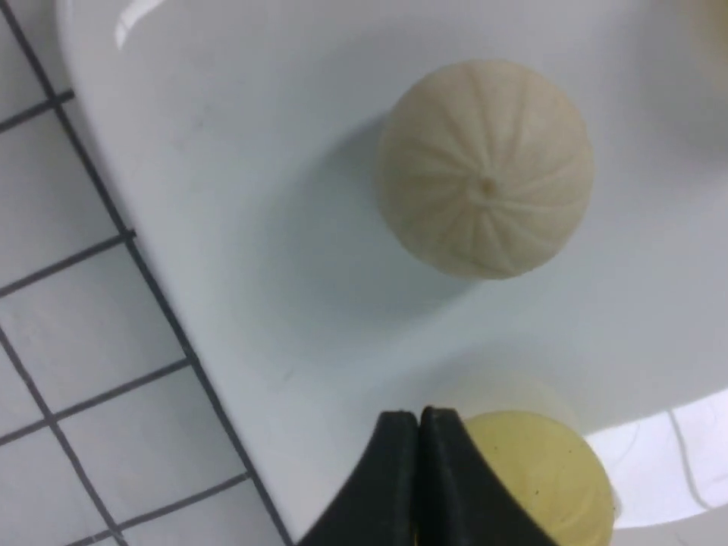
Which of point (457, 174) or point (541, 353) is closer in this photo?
point (457, 174)

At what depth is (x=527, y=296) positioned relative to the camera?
0.617ft

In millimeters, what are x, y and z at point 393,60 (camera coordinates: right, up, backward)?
(8, 54, -176)

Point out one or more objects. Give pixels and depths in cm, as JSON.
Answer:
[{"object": "greyish-beige pleated steamed bun", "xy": [484, 171], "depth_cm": 14.1}, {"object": "glossy white rounded-square plate", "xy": [242, 228], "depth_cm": 18.5}, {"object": "pale yellow domed steamed bun", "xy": [553, 469], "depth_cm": 17.1}, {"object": "thin black grid", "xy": [14, 228], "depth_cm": 20.4}]

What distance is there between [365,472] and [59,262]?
0.148 metres

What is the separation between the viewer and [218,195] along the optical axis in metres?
0.183

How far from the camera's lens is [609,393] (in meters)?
0.193

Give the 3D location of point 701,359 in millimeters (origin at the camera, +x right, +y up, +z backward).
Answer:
(95, -24, -190)

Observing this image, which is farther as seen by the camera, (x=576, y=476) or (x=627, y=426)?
(x=627, y=426)

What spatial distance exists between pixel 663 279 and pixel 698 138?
0.126 feet

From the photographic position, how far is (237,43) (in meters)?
0.175

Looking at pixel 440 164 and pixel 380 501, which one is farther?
pixel 440 164

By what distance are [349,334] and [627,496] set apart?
0.311ft

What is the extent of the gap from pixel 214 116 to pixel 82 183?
49mm

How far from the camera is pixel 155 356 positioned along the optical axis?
0.209 m

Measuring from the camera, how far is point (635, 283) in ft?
0.611

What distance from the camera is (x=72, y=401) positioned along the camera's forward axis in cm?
21.3

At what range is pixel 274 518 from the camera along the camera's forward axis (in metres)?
0.218
